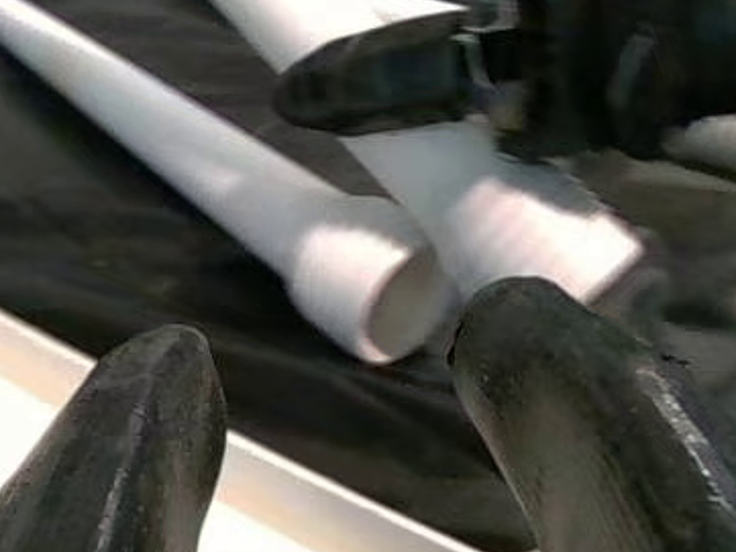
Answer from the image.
Of the two, the spot at (29, 68) and the spot at (139, 379), which is closest to the camera?

That's the spot at (139, 379).

What's the camera's distance to the spot at (406, 113)?

That's 23.0 cm.

Identify whichever of the spot at (147, 434) and the spot at (127, 72) lies farther from the camera.

It's the spot at (127, 72).

Guess how far the spot at (264, 223) is from the lens.

Roughly 28.5 cm.

